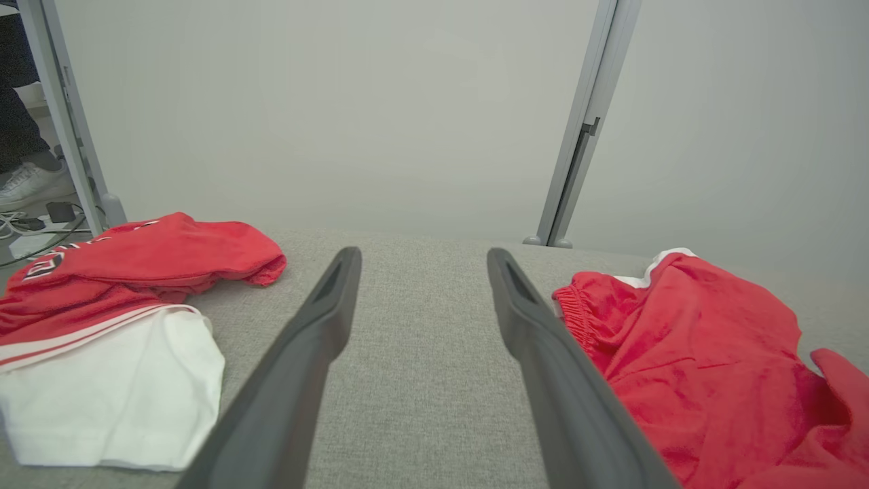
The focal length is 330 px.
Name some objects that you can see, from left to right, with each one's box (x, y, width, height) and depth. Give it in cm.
- red garment: [0, 213, 286, 159]; 21.0 cm
- red and white garment: [0, 213, 286, 257]; 19.2 cm
- red garment: [553, 253, 316, 236]; 24.7 cm

